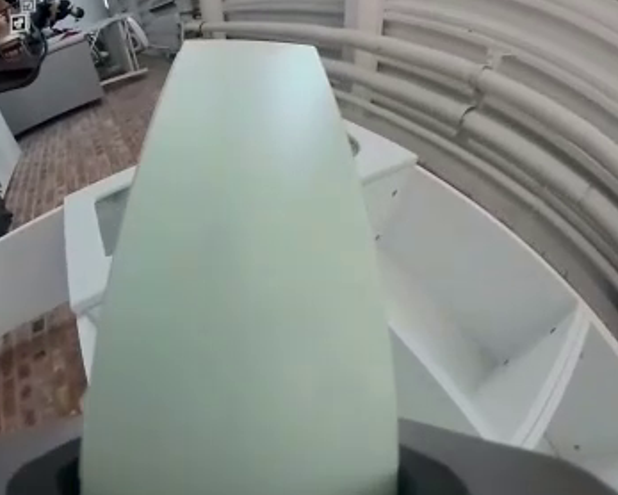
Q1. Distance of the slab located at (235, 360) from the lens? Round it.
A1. I'd estimate 5 centimeters.

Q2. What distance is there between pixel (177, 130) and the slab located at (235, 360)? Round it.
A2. I get 7 centimeters.

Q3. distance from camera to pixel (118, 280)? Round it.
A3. The depth is 5 centimeters.

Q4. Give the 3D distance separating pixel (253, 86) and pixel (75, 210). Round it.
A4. About 46 centimeters apart.

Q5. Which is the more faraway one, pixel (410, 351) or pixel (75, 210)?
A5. Pixel (75, 210) is farther.

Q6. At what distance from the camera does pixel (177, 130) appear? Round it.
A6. Approximately 8 centimeters.

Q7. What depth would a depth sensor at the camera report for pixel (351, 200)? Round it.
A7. Maybe 8 centimeters.

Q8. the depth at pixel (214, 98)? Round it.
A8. 9 centimeters, roughly.

